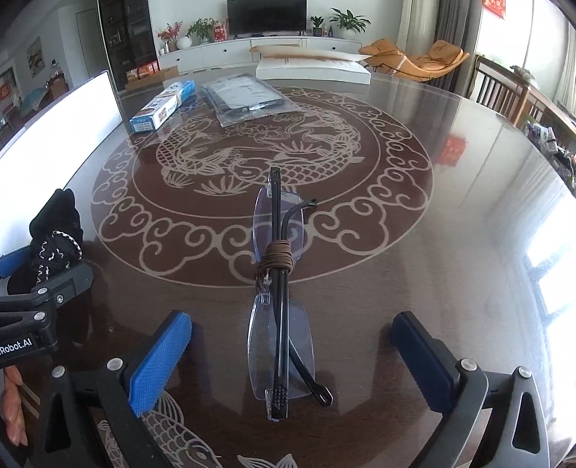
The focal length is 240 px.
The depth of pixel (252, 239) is 14.7 cm.
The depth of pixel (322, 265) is 13.5 cm.
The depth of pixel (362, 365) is 10.0 cm.
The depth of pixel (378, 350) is 10.4 cm.
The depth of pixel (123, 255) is 14.0 cm.
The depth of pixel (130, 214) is 16.4 cm.
